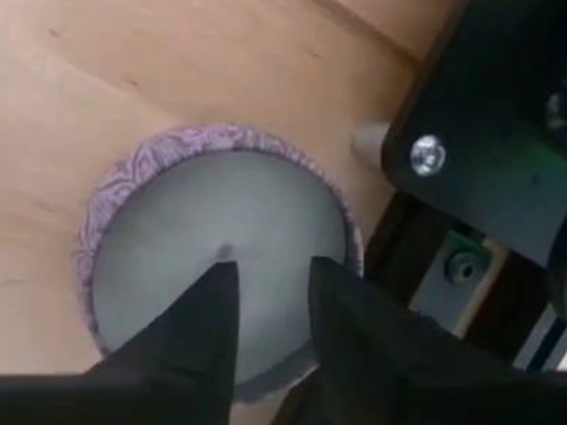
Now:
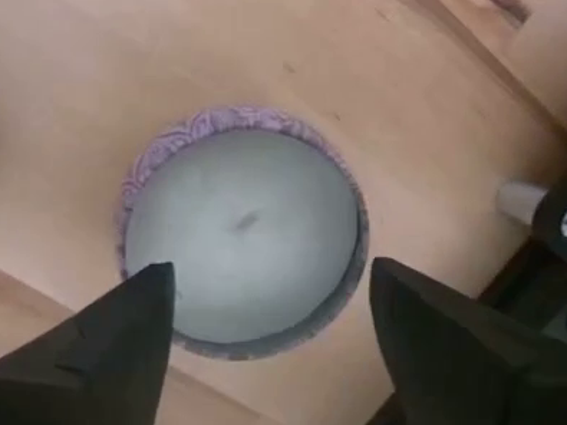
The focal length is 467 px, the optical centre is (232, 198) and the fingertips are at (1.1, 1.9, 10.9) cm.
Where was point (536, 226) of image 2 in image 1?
[386, 169]
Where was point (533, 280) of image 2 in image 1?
[409, 227]
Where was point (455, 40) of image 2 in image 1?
out of view
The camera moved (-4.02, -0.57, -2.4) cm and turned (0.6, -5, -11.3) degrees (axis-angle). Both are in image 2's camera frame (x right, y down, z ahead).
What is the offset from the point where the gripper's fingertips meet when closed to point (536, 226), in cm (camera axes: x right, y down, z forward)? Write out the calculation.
In image 1: (386, 169)
Lens distortion: small
Corrected for the turn = (386, 169) rotated by (-0.6, 5, 11.3) degrees = (435, 209)
Shift in x = 435 - 536 = -101 px
Pixels from centre = 435 - 232 = 203 px
Depth = (focal length × move right - pixels from centre × move ahead) / shift = (467 × (-4.02) - 203 × (-2.4)) / (-101) = (-1877.34 - (-487.2)) / (-101) = -1390.14 / (-101) = 13.8 cm
Right of the camera = (x - centre x) × depth / focal length = (536 - 232) × 13.8 / 467 = 9.0 cm
Down from the camera = (y - centre y) × depth / focal length = (226 - 198) × 13.8 / 467 = 0.8 cm
From the fingertips = (right, down, depth) - fingertips = (9.0, 0.8, 13.8) - (1.1, 1.9, 10.9) = (7.9, -1.1, 2.9) cm
Between the fingers? no
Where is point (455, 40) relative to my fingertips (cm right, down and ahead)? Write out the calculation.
In image 1: out of view, so can't triangulate
Depth ≈ 13.6 cm
Right of the camera = (x - centre x) × depth / focal length = (455 - 232) × 13.6 / 467 = 6.5 cm
Down from the camera = (y - centre y) × depth / focal length = (40 - 198) × 13.6 / 467 = -4.6 cm
From the fingertips = (right, down, depth) - fingertips = (6.5, -4.6, 13.6) - (1.1, 1.9, 10.9) = (5.4, -6.5, 2.7) cm
Between the fingers? no
